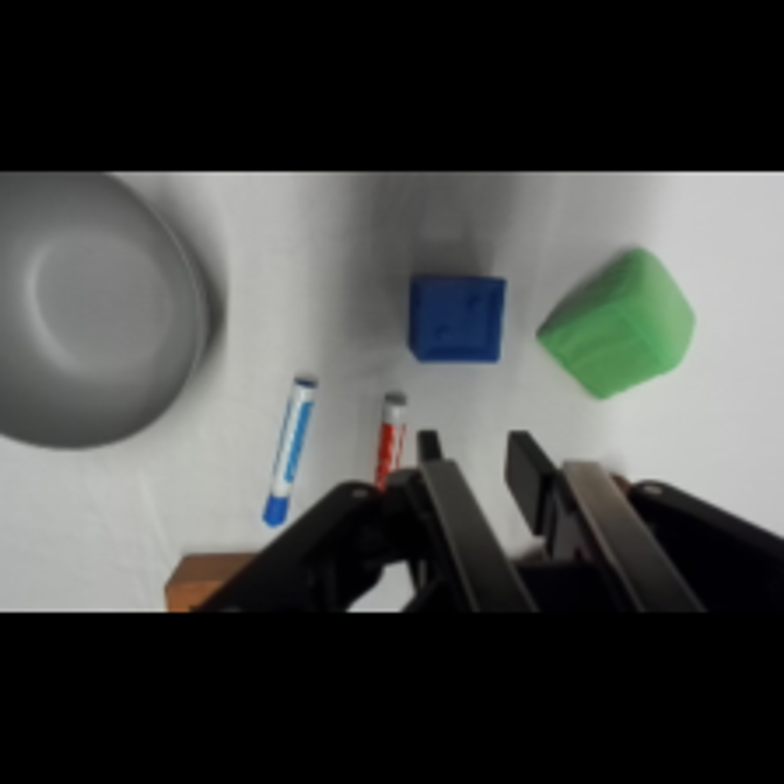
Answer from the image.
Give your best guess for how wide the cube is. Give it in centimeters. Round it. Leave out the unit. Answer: 6
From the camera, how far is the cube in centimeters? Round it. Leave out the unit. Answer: 28
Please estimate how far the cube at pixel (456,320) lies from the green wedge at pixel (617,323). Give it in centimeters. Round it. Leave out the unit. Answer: 12
